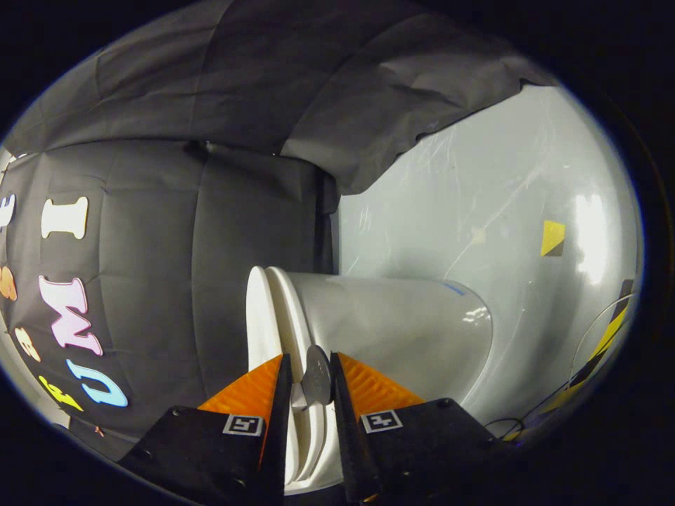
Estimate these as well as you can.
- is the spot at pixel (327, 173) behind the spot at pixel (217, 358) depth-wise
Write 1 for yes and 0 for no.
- 1
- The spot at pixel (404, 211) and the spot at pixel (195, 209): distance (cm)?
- Roughly 58.1 centimeters.
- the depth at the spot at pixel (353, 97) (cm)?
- It's roughly 46.1 centimeters from the lens.
